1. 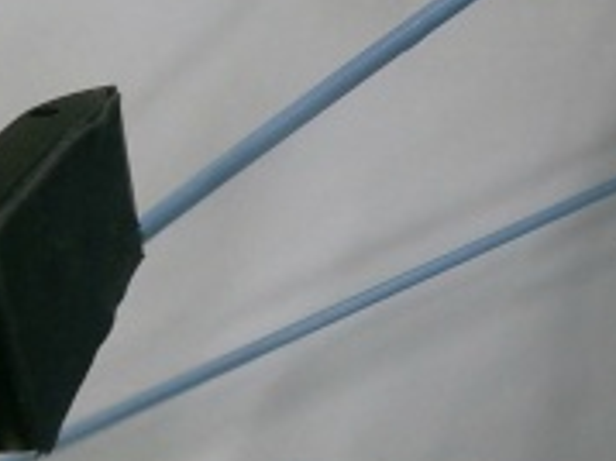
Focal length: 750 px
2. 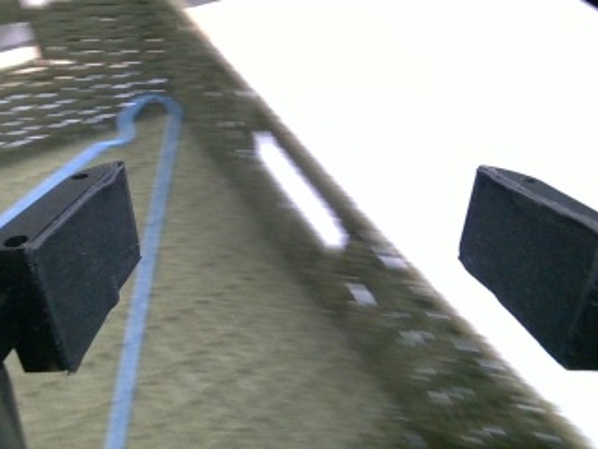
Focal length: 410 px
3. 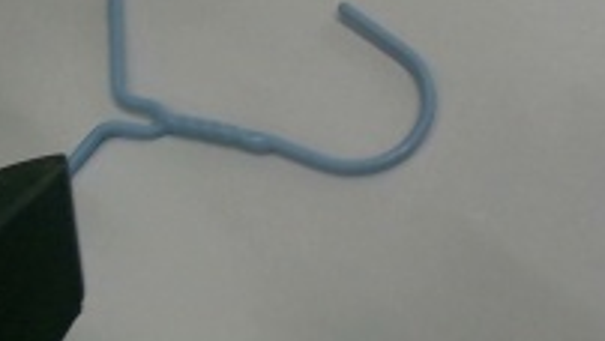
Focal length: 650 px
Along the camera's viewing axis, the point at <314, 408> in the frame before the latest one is 232 mm out.
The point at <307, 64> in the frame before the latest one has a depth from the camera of 424 mm.
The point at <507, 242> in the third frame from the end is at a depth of 229 mm.
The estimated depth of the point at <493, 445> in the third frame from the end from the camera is 206 mm.
